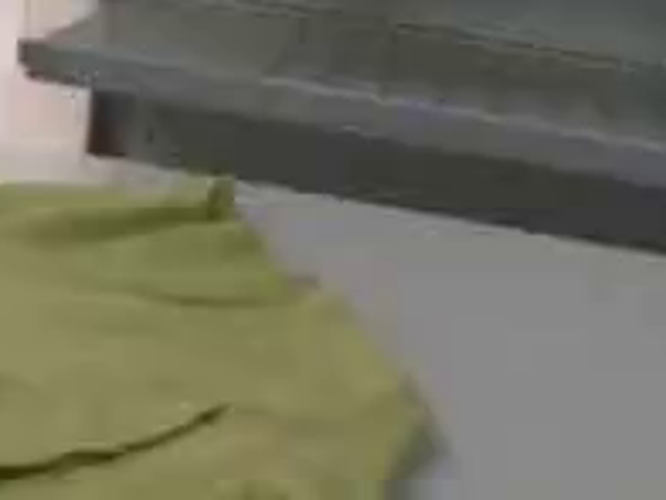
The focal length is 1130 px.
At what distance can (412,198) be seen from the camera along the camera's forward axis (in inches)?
58.23

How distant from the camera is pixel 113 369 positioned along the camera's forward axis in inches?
14.37

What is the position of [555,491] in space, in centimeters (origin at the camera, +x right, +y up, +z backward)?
(6.7, -7.3, -33.6)

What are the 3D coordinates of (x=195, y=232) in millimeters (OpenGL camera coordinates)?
(-59, 6, -488)

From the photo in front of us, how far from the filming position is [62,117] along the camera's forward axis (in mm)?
1600

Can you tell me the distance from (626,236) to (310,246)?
1031 mm

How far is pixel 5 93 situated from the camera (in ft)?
5.448

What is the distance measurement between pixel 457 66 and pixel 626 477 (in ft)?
3.170

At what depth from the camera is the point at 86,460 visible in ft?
1.026

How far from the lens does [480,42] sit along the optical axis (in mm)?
1413

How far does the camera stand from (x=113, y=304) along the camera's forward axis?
411 millimetres

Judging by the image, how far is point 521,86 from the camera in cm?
123.0

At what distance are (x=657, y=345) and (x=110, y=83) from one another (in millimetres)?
767

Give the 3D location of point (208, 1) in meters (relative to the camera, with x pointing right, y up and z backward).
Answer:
(-0.152, 0.298, -1.404)

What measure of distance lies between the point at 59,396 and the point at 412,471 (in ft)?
0.361

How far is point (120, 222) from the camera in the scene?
47.8 centimetres
